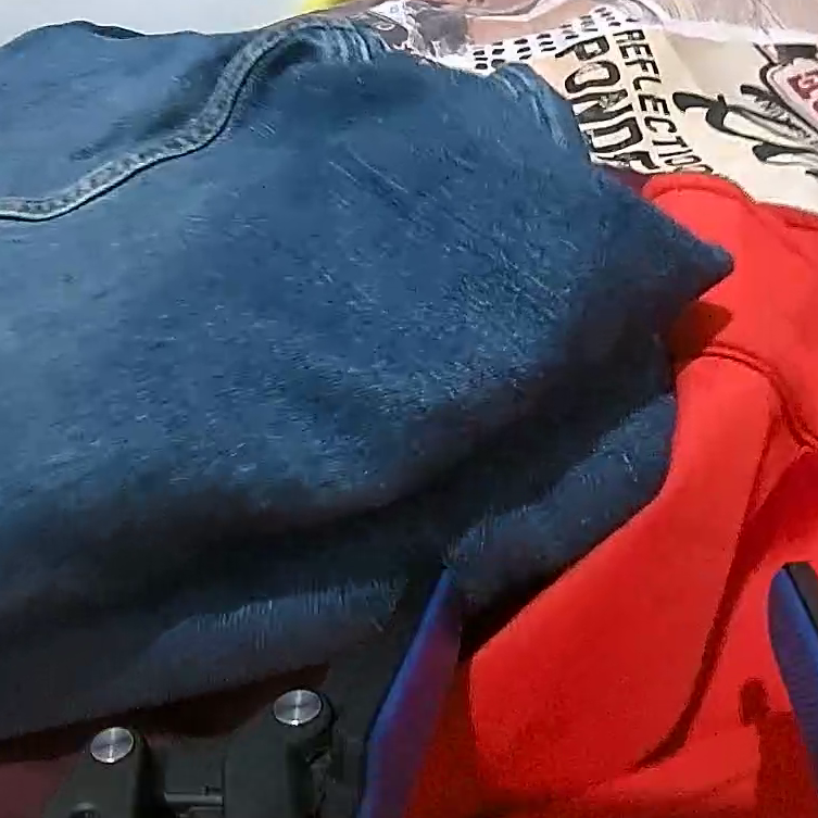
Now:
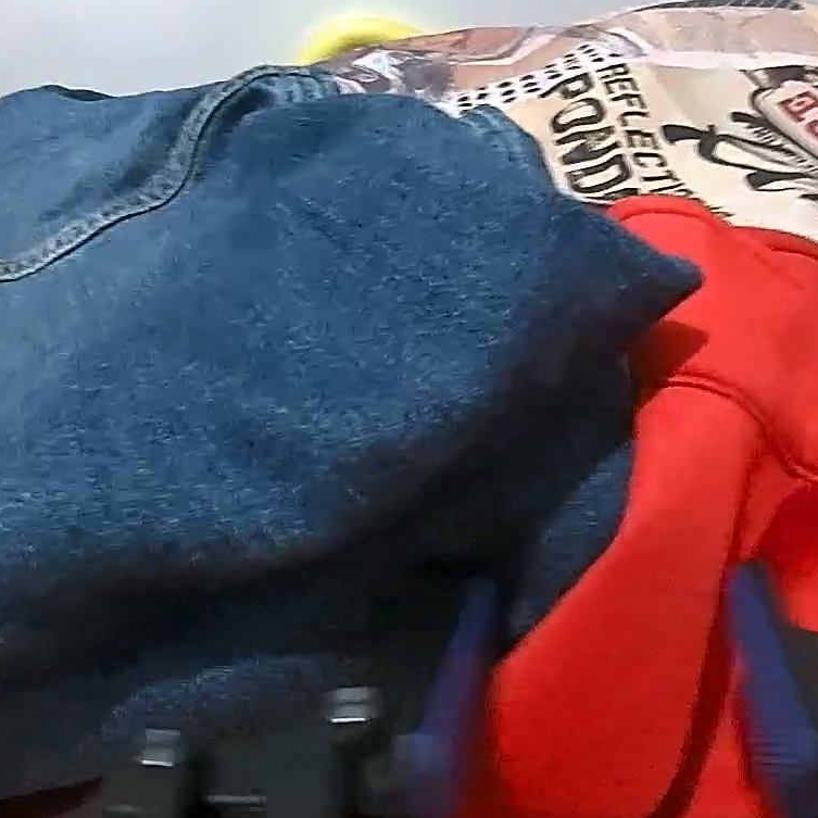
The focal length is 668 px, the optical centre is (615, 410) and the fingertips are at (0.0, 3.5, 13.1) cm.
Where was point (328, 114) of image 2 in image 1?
[384, 78]
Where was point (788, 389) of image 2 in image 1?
[798, 360]
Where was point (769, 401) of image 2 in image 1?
[782, 371]
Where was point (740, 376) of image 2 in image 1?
[757, 346]
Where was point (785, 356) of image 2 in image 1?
[798, 330]
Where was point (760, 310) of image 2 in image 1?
[777, 284]
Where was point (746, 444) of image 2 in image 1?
[762, 412]
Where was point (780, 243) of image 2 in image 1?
[796, 221]
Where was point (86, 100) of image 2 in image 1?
[116, 37]
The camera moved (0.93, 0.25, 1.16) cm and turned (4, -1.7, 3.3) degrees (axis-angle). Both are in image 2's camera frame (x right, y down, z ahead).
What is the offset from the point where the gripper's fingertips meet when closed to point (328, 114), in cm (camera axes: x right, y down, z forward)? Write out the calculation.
In image 1: (384, 78)
Lens distortion: too large to triangulate
Depth ≈ 11.2 cm
Right of the camera ≈ -5.6 cm
Down from the camera ≈ -5.7 cm
Offset = (right, down, depth) − fingertips = (-5.6, -5.7, 11.2) − (0.0, 3.5, 13.1) = (-5.6, -9.2, -1.9) cm
Would closing now pinch that exact spot? no
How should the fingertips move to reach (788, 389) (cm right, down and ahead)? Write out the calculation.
In image 1: (798, 360)
Lens distortion: small
With the camera's turn undone = (798, 360) rotated by (-4, 1.7, -3.3) degrees = (817, 395)
Shift in x = 817 − 788 = 29 px
Pixels from centre = 817 − 615 = 202 px
Depth = (focal length × move right − pixels from centre × move ahead) ÷ shift = (668 × 0.93 − 202 × 1.16) ÷ 29 = (621.24 − 234.32) ÷ 29 = 386.92 ÷ 29 = 13.3 cm
Right of the camera = (x − centre x) × depth ÷ focal length = (788 − 615) × 13.3 ÷ 668 = 3.4 cm
Down from the camera = (y − centre y) × depth ÷ focal length = (389 − 410) × 13.3 ÷ 668 = -0.4 cm
Offset = (right, down, depth) − fingertips = (3.4, -0.4, 13.3) − (0.0, 3.5, 13.1) = (3.4, -3.9, 0.2) cm
Would closing now pinch that exact spot? no
